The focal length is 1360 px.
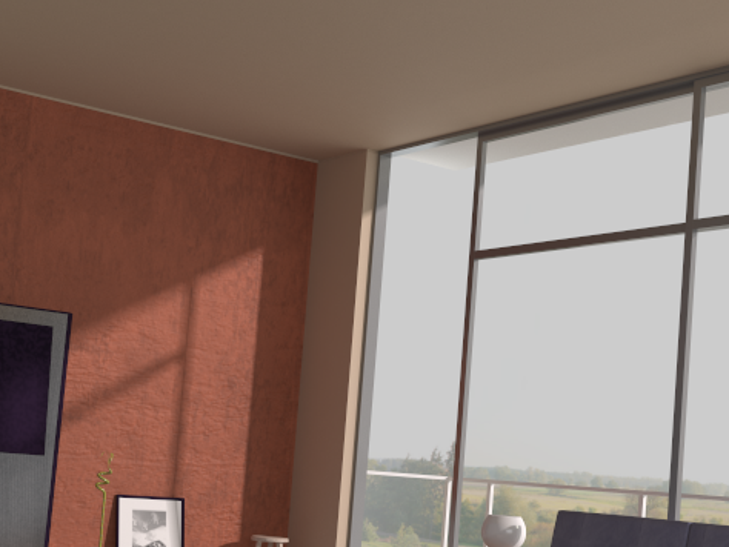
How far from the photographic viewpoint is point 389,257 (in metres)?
26.0

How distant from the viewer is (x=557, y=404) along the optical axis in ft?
83.1

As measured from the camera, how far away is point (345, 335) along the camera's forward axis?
347 inches

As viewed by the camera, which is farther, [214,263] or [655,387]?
[655,387]

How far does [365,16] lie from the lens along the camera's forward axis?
6392 mm

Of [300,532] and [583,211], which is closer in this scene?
[300,532]

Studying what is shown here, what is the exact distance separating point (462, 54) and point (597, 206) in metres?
19.4

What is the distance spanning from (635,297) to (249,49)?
19.4m

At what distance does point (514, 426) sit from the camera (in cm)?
2534

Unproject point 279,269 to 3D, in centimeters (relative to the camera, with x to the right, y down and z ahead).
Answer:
(-57, -2, 915)

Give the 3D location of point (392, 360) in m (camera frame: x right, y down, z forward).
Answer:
(0.54, 1.64, 25.69)

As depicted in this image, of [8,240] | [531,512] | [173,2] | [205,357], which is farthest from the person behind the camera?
[531,512]

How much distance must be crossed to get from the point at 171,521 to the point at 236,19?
11.2 feet

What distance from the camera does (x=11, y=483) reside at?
751cm

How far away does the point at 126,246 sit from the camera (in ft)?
28.0

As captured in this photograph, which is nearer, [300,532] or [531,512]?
[300,532]

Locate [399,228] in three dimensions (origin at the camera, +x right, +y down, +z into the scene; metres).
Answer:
(0.66, -0.85, 26.07)

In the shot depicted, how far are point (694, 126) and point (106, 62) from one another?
3.12 metres

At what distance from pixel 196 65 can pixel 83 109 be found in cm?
131

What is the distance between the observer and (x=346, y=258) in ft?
29.3

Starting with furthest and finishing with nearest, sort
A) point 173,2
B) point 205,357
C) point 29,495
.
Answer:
point 205,357, point 29,495, point 173,2

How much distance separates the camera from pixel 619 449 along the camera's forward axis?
25127mm

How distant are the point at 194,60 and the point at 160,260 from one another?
1.73 m
